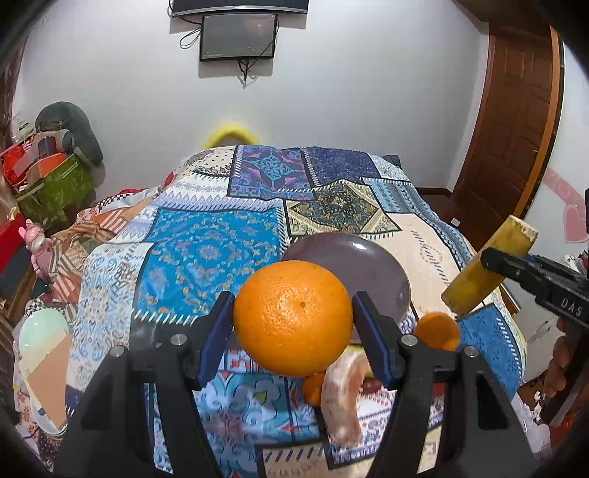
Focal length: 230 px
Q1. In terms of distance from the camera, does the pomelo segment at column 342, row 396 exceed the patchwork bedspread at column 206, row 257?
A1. No.

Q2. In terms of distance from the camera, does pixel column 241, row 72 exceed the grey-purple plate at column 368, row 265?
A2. Yes.

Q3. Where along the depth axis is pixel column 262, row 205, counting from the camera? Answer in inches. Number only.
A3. 18.5

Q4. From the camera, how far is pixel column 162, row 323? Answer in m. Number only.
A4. 0.232

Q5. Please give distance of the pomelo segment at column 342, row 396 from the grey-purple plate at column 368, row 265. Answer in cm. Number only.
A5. 22.1

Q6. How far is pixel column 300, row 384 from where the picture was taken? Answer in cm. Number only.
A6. 20.7

